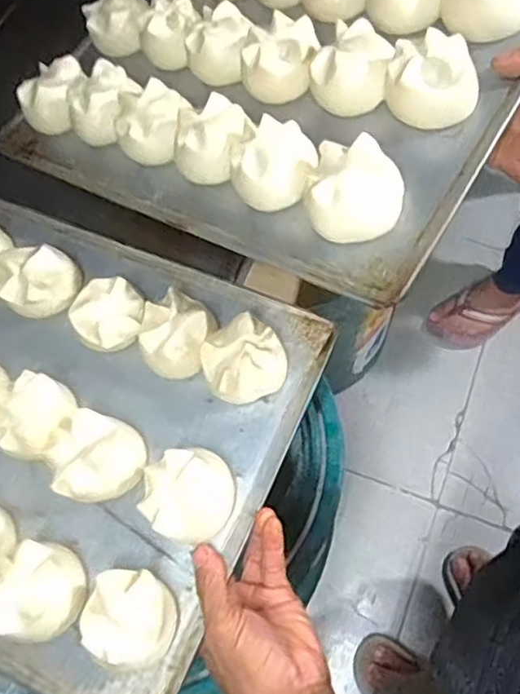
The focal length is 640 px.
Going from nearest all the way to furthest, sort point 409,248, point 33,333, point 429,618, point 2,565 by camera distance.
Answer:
point 409,248, point 2,565, point 33,333, point 429,618

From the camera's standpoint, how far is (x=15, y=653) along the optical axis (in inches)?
19.21

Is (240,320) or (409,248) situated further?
(240,320)

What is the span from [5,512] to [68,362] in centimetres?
13.1

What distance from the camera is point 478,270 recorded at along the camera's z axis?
1390 millimetres

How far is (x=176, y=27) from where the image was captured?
1.857ft

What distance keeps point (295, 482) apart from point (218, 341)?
316 millimetres

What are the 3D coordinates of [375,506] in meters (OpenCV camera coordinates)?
(0.232, 0.313, 1.284)

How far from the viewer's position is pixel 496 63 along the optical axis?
42.6 cm

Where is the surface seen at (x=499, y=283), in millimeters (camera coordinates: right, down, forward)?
(511, -135, 1318)

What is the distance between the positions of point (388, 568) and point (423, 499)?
14.6cm

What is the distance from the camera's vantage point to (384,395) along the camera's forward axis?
1353 millimetres

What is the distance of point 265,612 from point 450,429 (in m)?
0.925

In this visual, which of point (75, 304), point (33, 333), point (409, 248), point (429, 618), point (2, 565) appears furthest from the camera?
point (429, 618)

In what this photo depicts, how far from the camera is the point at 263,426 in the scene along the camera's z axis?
52.1 cm

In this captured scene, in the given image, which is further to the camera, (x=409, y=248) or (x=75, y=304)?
(x=75, y=304)

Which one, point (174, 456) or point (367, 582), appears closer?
point (174, 456)

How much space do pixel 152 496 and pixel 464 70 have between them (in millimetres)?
366

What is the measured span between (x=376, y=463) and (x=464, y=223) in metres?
0.598

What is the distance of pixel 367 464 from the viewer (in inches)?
51.22

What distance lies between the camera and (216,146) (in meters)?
0.478

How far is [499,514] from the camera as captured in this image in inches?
48.81

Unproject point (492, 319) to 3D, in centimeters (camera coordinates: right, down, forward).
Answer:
(50.2, -5.9, 133.8)
